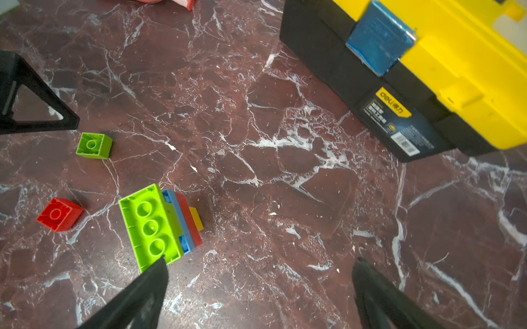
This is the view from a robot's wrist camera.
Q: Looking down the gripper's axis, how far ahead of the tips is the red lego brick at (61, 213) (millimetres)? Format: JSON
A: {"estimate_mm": 128}
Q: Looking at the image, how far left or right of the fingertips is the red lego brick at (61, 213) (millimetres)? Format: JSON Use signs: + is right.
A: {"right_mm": -267}
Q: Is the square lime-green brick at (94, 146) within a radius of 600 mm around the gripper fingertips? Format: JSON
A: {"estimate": true}
